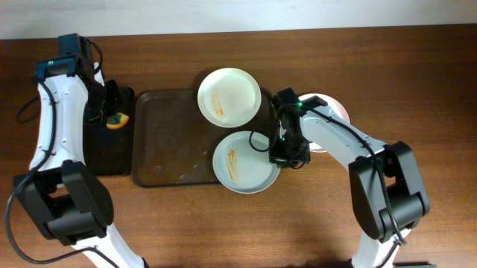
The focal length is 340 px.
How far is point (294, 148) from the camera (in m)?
0.78
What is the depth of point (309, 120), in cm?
63.2
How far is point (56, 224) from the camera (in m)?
0.49
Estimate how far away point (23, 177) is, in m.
0.46
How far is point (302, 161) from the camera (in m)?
0.82
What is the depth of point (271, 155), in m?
0.81
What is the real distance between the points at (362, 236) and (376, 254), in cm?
3.7
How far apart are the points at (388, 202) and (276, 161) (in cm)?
34.9
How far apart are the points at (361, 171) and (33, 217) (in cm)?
46.1
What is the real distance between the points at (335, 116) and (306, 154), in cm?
22.9
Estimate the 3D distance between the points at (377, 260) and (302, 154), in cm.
30.4
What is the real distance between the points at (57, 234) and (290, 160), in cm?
50.9
